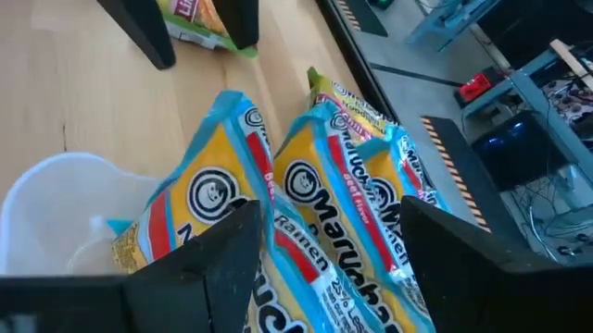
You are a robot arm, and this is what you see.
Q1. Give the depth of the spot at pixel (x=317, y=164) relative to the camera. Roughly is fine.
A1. 14 cm

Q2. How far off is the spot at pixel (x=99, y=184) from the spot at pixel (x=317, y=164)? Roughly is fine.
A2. 14 cm

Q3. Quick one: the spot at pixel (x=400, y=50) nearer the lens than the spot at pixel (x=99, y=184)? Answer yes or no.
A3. no

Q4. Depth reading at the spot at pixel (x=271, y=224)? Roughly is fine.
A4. 11 cm

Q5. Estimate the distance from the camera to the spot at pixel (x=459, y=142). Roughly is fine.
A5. 241 cm

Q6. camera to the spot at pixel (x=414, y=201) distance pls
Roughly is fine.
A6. 10 cm

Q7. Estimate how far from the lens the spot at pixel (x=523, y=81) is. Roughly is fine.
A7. 241 cm

